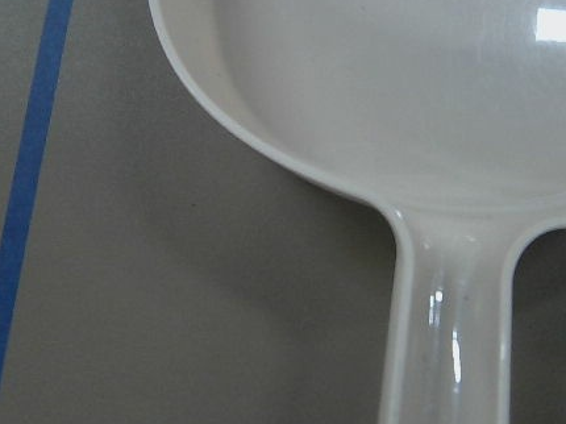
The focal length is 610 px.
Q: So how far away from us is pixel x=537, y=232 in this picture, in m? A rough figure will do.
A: 0.17 meters
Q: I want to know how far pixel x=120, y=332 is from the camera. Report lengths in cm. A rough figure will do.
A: 23 centimeters
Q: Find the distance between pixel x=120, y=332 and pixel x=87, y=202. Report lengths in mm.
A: 51 millimeters
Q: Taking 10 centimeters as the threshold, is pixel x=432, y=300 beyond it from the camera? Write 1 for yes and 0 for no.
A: 1
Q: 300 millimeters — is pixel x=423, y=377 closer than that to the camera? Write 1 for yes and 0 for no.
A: 1
